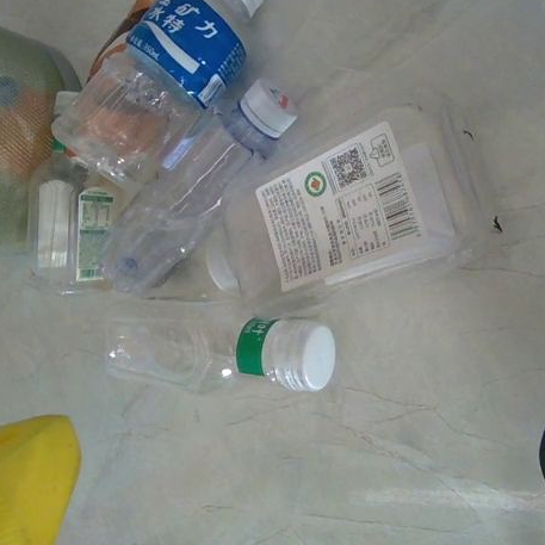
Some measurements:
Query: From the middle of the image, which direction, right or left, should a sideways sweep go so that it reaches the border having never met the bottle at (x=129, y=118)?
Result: Right
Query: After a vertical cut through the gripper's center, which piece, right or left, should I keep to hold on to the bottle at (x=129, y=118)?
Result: Left
